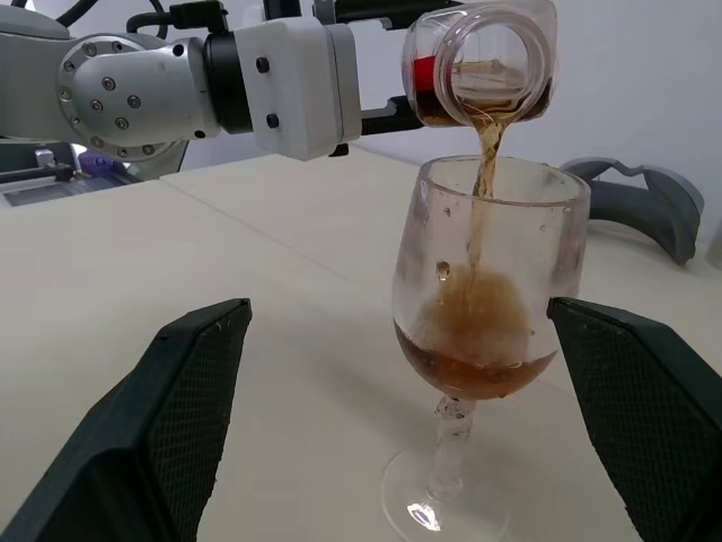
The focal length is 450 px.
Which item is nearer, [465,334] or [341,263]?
[465,334]

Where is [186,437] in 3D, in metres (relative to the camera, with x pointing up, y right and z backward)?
(-0.025, -0.025, -0.067)

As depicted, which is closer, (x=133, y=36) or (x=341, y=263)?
(x=133, y=36)

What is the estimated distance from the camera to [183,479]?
6.6 cm

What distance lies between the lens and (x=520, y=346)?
0.158m

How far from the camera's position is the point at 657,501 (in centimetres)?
6.8

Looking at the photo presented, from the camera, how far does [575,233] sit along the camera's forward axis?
15.0 cm

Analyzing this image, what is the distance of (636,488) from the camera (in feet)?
0.237

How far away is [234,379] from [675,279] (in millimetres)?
496

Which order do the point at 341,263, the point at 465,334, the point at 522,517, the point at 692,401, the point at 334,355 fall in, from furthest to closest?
the point at 341,263
the point at 334,355
the point at 522,517
the point at 465,334
the point at 692,401

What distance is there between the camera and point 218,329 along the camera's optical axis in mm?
82

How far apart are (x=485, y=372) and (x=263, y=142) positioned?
12.8 cm

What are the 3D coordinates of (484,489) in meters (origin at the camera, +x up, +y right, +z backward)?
(-0.117, 0.069, -0.236)

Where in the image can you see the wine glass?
(478, 339)

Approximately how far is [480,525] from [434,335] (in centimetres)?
12.1

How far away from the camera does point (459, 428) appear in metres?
0.209

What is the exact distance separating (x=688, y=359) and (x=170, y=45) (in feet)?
0.707

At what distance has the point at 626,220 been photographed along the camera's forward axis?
1.655ft
